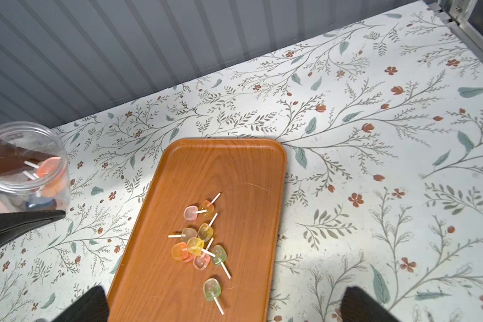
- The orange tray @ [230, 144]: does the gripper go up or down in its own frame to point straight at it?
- Down
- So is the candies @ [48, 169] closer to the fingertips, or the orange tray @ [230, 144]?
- Nearer: the candies
